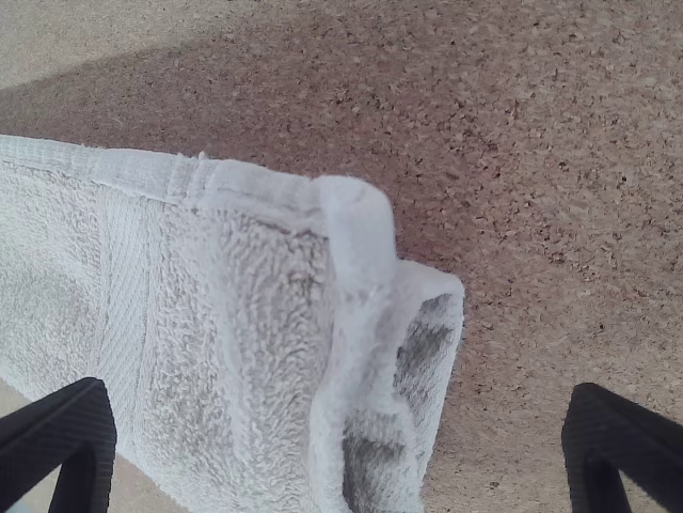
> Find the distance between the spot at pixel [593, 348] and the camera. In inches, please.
Roughly 4.4 inches.
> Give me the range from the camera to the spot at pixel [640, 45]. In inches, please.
Roughly 3.5 inches from the viewpoint.
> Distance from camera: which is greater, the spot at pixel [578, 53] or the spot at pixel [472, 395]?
I think the spot at pixel [472, 395].
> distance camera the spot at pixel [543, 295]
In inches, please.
I'd say 4.5 inches.
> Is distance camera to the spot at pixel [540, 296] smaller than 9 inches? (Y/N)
Y
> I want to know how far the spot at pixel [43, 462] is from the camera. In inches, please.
It's about 2.8 inches away.
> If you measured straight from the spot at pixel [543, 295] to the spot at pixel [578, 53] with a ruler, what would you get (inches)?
They're about 1.9 inches apart.
